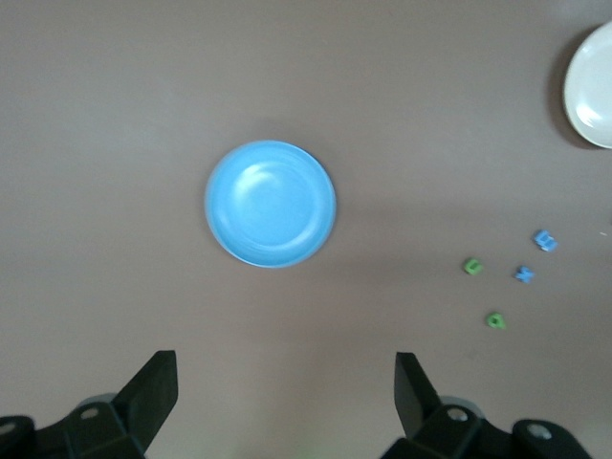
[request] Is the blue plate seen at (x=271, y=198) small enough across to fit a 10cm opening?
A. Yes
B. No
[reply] B
